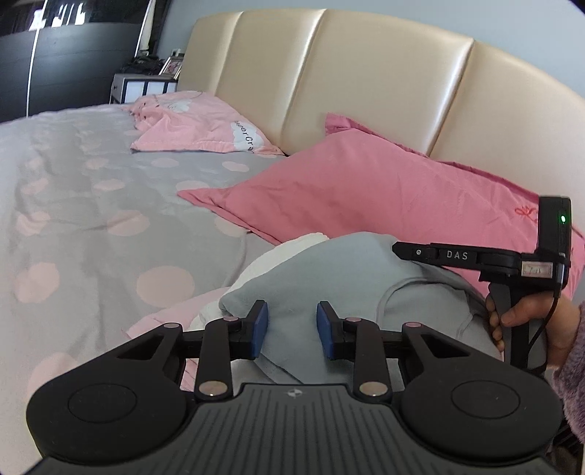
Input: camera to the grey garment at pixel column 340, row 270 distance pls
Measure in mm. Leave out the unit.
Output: 178
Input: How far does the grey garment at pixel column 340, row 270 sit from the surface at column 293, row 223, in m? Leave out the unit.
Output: 0.257
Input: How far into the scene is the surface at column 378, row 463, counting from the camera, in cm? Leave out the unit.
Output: 3.7
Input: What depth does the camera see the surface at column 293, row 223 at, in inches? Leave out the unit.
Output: 16.8
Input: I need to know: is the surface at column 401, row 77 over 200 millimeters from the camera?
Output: yes
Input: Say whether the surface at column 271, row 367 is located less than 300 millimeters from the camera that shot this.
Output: yes
